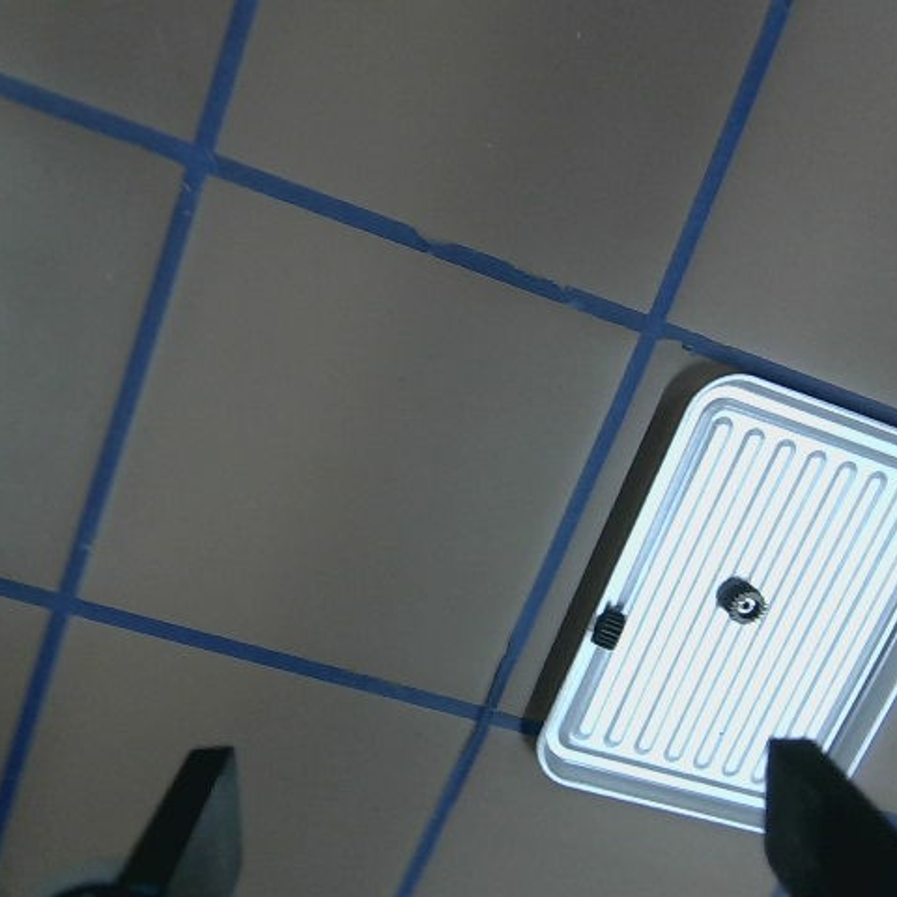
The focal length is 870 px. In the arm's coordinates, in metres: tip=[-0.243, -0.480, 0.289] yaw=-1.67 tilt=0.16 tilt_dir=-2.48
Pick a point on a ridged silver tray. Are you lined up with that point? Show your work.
Ridged silver tray: pixel (849, 522)
Going straight down, the gripper lands at: (391, 432)
Offset right in the image ≈ 0.259 m
Offset up in the image ≈ -0.065 m
Image right, in the arm's axes = (cos(yaw), sin(yaw)) = (cos(-1.67), sin(-1.67)) = (-0.099, -0.995)
Image up, in the arm's axes = (-sin(yaw), cos(yaw)) = (0.995, -0.099)
Move = offset right · image right + offset up · image up = 0.259 · (-0.099, -0.995) + (-0.065) · (0.995, -0.099) = (-0.090, -0.251) m
Goal = tip + move = (-0.243, -0.480) + (-0.090, -0.251) = (-0.333, -0.731) m
Distance to move = √((-0.090)² + (-0.251)²) = 0.267 m
Lined up (within 0.02 m)? 0.267 ≥ 0.02, so no
